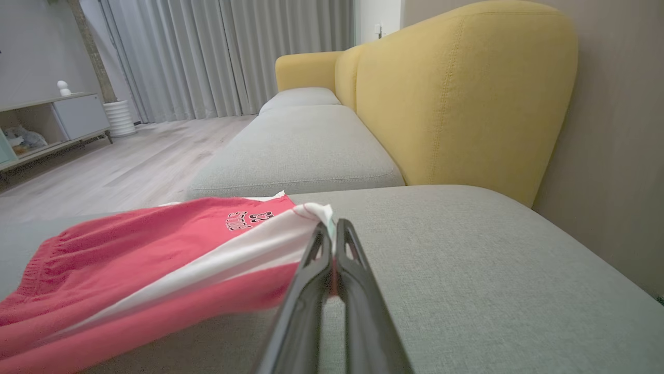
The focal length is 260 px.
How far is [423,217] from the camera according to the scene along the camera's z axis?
365 millimetres

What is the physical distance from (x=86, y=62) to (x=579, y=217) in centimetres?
405.9

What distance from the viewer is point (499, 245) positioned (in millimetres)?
308

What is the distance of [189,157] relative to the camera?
1924 millimetres

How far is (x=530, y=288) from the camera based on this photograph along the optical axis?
9.84 inches

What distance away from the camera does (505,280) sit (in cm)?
25.9

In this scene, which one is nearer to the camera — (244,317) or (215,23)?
(244,317)

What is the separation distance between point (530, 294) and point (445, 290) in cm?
8.1

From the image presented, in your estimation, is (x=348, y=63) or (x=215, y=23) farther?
(x=215, y=23)

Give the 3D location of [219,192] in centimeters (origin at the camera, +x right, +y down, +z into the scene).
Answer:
(-26.5, -3.7, 60.2)

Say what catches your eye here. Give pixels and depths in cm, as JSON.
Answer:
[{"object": "yellow backrest", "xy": [456, 93], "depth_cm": 50.1}]

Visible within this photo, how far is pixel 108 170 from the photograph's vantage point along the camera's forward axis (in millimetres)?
1799

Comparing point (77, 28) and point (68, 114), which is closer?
point (68, 114)

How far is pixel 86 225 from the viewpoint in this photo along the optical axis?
0.282 meters

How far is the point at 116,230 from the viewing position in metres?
0.279

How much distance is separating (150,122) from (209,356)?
411.9cm

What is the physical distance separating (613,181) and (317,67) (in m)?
2.520

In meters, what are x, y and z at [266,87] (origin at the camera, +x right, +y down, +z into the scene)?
(-0.857, -1.565, 3.313)
